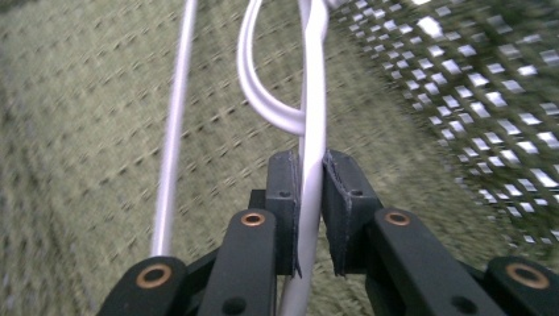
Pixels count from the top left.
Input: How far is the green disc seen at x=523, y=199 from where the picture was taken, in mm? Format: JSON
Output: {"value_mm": null}
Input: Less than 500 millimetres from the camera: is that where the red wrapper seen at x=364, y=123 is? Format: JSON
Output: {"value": null}
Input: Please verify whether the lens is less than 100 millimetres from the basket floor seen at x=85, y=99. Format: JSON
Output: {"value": false}
